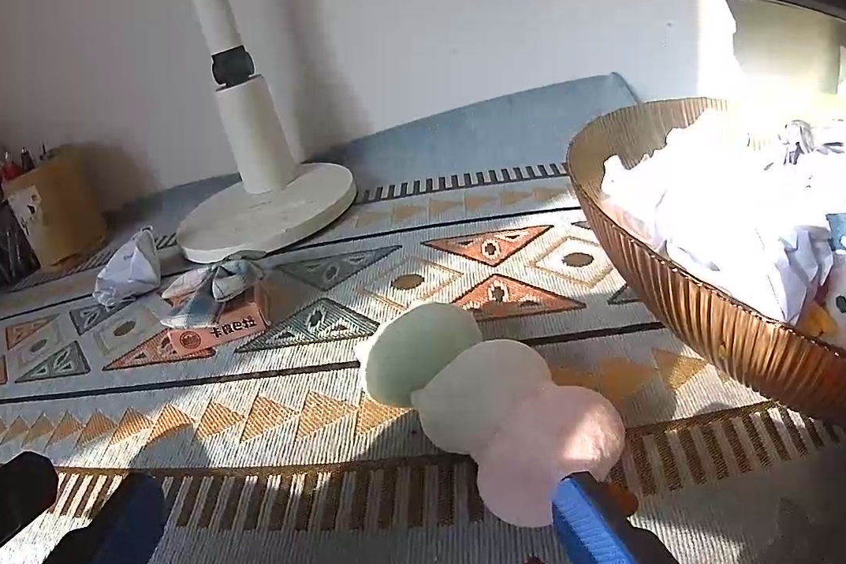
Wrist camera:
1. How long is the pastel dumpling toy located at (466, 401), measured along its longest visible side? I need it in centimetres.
5.0 cm.
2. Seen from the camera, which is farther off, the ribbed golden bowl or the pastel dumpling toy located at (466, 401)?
The pastel dumpling toy.
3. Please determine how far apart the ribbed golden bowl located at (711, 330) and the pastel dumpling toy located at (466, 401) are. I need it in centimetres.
8.7 cm.
